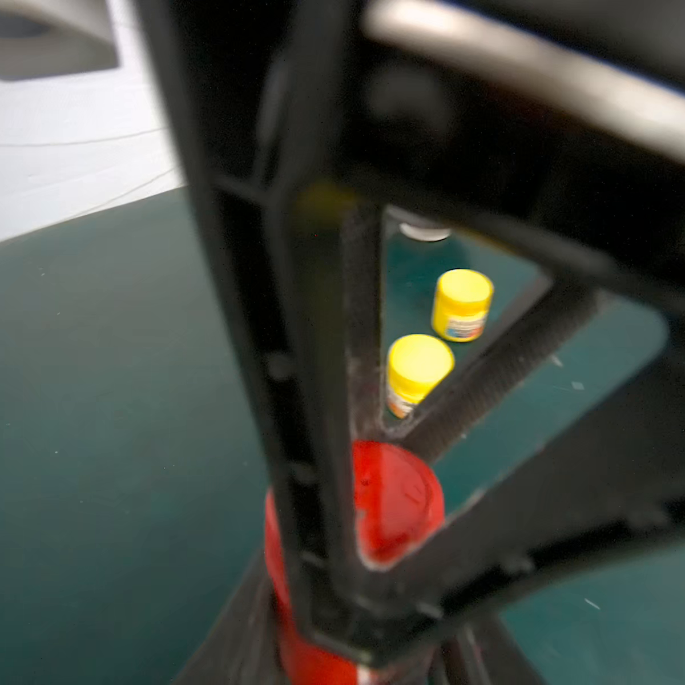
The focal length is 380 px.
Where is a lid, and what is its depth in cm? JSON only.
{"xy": [463, 283], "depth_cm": 23.9}
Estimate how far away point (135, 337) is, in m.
0.26
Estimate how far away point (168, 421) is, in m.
0.21
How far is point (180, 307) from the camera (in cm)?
28.2
